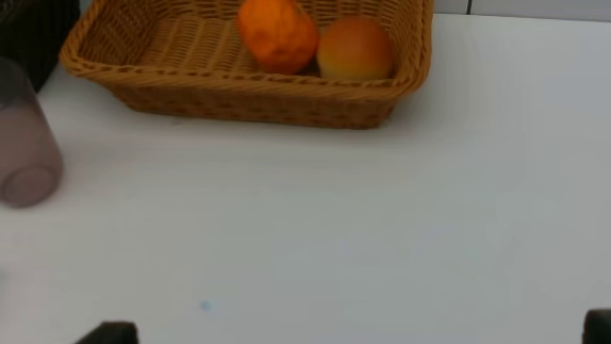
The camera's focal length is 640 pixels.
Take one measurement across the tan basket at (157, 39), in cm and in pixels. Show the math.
Physical size ≈ 29.4 cm
Edges: (74, 29), (430, 47)
Size in the image = √((430 − 74)² + (47 − 29)²) = 356 px
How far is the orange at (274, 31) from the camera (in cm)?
54.4
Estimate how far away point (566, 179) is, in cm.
50.2
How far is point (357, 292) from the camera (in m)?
0.435
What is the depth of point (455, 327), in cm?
41.6
